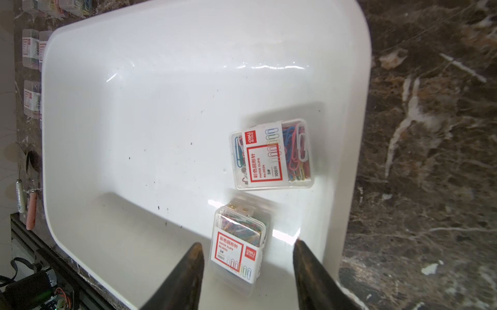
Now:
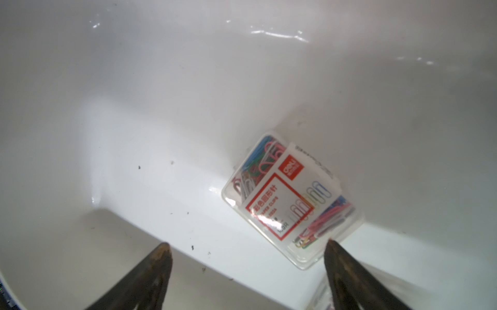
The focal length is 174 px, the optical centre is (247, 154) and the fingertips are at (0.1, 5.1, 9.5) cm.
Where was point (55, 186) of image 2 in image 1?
[82, 173]
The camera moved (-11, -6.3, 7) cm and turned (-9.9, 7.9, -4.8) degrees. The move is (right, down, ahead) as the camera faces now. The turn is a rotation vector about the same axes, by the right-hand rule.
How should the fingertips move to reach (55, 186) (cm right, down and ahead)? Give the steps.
In image 1: (82, 173)
Lens distortion: small
Corrected for the turn = (82, 173) rotated by (9.9, -7.9, 4.8) degrees = (29, 126)
Parallax in y = 126 - 186 = -60 px
Pixels from centre = 126 - 154 = -28 px
Depth = (focal length * move down - pixels from centre * move ahead) / parallax = (174 * (-6.3) - (-28) * 7) / (-60) = (-1096.2 - (-196)) / (-60) = -900.2 / (-60) = 15.0 cm
Right of the camera ~ -16.6 cm
Down from the camera ~ 2.6 cm
Offset = (right, down, depth) - fingertips = (-16.6, 2.6, 15.0) - (0.1, 5.1, 9.5) = (-16.7, -2.5, 5.5) cm
Is that point where the fingertips would close? no
